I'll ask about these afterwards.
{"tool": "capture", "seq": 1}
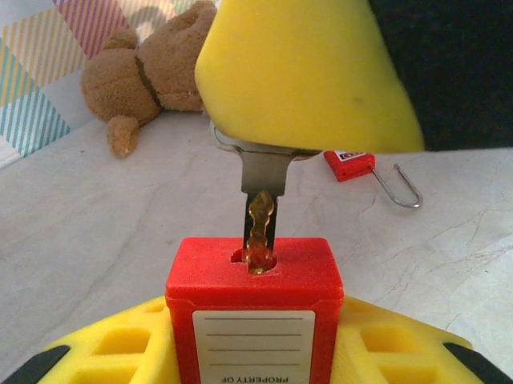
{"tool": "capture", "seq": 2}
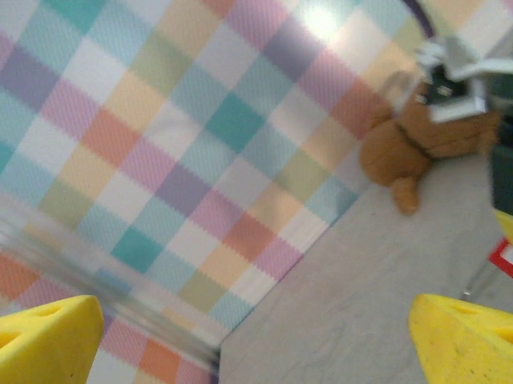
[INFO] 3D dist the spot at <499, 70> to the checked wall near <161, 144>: 0.546 m.
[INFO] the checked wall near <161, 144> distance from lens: 0.623 m.
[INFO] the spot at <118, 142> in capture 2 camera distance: 0.618 m.
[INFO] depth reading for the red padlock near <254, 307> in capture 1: 0.067 m.
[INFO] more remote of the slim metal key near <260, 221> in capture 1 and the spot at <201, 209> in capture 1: The spot at <201, 209> in capture 1.
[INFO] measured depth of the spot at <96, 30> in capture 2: 0.560 m.
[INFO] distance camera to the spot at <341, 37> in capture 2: 0.581 m.
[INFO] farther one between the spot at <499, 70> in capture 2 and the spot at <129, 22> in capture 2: The spot at <129, 22> in capture 2.
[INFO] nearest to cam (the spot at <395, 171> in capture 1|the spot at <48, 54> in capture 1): The spot at <395, 171> in capture 1.
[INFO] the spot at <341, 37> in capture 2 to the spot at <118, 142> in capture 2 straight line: 0.471 m.
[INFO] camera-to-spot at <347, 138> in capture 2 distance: 0.634 m.
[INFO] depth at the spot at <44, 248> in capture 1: 0.350 m.
